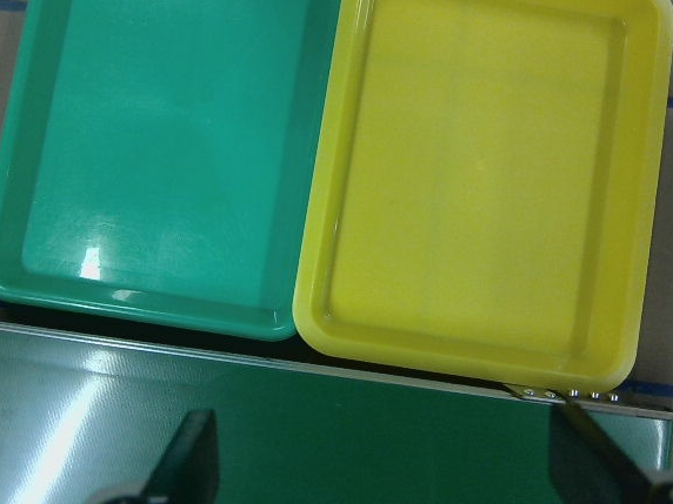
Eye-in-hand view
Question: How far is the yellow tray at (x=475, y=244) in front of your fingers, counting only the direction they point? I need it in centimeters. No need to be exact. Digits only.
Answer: 28

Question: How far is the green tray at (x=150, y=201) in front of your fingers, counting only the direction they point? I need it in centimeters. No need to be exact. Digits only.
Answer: 28

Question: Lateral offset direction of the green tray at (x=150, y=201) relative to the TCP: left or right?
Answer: left

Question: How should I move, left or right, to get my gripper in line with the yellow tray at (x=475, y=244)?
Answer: right

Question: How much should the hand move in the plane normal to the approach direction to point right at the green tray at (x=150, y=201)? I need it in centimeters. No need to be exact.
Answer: 16 to the left; 4 up

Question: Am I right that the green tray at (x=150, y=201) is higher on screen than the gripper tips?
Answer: yes

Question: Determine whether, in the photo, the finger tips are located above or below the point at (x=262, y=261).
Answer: below

